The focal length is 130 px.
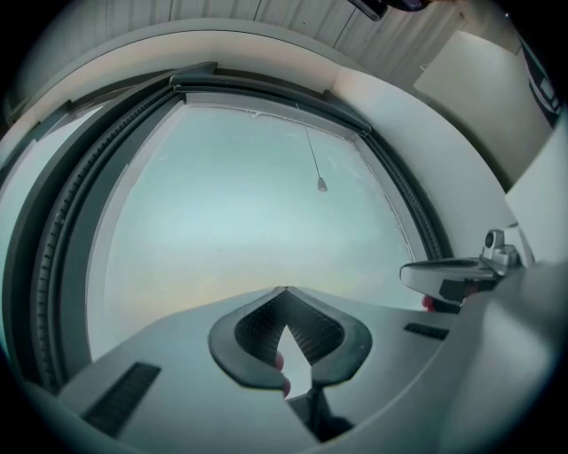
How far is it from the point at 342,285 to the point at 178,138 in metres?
0.474

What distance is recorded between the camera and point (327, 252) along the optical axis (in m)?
0.231

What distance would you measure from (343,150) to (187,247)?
591 mm

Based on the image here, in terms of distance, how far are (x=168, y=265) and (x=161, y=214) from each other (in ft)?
0.274

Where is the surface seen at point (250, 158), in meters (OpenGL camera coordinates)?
(-0.077, 0.152, -0.279)

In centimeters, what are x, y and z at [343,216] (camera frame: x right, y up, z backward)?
(13.5, 2.0, -29.0)

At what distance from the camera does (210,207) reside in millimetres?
198

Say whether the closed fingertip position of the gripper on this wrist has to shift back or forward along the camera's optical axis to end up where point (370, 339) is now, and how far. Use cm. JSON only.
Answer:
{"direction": "back", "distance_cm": 6.6}

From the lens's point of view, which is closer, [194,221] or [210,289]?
[210,289]

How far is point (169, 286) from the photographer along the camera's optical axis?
0.427 ft

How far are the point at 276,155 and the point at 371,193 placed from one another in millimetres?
324

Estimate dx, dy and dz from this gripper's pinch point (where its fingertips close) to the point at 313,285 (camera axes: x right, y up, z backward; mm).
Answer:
(37, -40, -85)

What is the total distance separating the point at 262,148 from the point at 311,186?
15.8 centimetres

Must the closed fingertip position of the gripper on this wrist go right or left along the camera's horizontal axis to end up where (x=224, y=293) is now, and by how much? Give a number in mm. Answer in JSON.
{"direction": "left", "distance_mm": 85}

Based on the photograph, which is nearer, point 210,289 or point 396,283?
point 210,289

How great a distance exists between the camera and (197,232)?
0.571 feet

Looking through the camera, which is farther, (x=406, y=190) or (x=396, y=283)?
(x=406, y=190)

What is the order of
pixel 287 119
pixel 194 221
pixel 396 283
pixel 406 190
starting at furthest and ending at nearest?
1. pixel 287 119
2. pixel 406 190
3. pixel 396 283
4. pixel 194 221

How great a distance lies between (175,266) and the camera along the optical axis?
0.144 meters

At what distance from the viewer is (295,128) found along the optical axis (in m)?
0.434

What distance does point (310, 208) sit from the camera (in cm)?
26.6

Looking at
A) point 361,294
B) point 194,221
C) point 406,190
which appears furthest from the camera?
point 406,190

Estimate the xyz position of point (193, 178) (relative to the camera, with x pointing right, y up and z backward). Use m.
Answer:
(-0.165, 0.085, -0.210)

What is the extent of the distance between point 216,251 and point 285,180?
196 millimetres

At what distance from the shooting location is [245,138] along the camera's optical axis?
30.9 centimetres

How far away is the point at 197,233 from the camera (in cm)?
17.3

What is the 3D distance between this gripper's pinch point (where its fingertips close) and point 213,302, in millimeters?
110
